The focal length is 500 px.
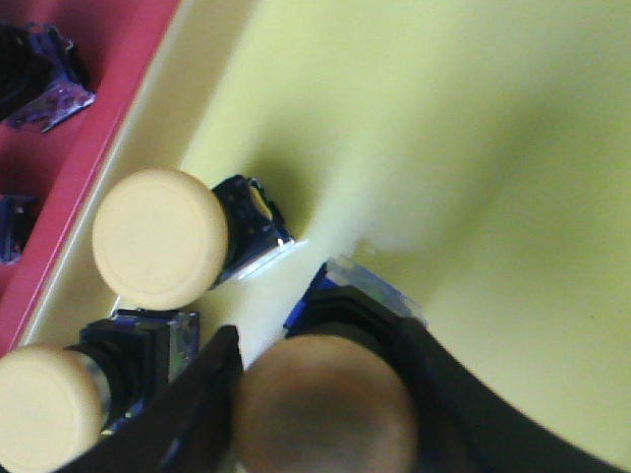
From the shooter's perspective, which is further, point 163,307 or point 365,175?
point 365,175

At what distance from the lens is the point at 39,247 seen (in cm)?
19.5

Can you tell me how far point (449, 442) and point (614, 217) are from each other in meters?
0.136

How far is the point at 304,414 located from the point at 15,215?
17.9 cm

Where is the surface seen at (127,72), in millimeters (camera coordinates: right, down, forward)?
(-71, -62, 190)

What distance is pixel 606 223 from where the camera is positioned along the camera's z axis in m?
0.176

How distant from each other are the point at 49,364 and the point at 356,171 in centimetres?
12.1

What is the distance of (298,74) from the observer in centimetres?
20.1

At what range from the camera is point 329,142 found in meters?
0.198

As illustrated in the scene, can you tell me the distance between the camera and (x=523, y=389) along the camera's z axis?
7.13 inches

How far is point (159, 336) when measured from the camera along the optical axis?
0.582 feet

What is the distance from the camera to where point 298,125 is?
0.200 metres

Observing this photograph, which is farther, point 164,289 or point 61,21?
point 61,21

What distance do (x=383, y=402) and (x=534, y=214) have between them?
0.121 metres

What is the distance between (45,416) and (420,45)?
17.5 cm

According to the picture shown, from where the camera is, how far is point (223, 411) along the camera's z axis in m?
0.092

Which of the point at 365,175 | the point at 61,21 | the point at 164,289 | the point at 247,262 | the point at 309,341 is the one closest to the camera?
the point at 309,341

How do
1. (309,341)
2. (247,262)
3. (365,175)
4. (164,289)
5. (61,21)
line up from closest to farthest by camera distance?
(309,341) < (164,289) < (247,262) < (365,175) < (61,21)

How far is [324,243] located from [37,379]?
0.345 ft

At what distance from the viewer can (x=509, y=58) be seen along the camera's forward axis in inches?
7.23

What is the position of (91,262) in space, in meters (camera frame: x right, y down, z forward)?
(-0.094, 0.011, 0.212)

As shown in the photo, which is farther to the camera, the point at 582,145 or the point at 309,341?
the point at 582,145

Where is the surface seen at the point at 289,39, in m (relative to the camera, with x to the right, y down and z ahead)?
(-0.011, -0.080, 0.202)
